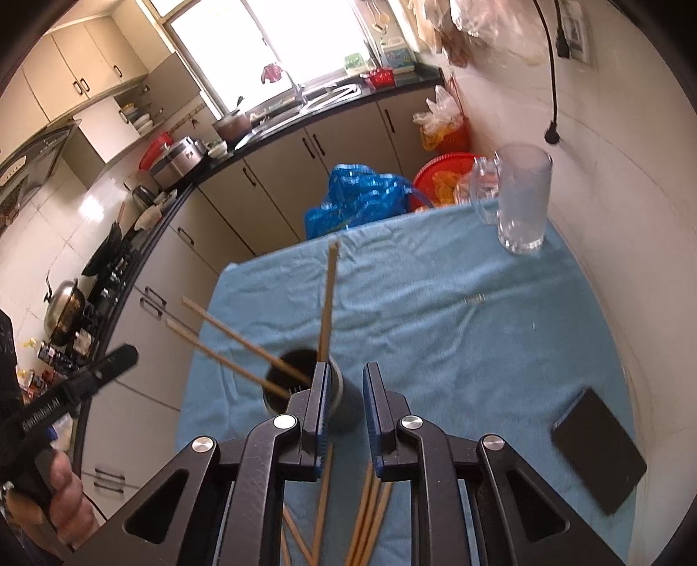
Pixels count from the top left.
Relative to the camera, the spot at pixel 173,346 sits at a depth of 101.3 centimeters.
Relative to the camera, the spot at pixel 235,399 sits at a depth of 38.5 centimeters.
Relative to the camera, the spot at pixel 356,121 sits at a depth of 106.2 centimeters.
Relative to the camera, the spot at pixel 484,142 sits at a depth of 76.9 centimeters.
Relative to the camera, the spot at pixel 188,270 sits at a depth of 118.8 centimeters.
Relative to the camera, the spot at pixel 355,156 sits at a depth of 122.0 centimeters.
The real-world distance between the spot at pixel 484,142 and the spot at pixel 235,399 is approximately 109.5 centimeters.
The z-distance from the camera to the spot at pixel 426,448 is 6.2 centimeters.
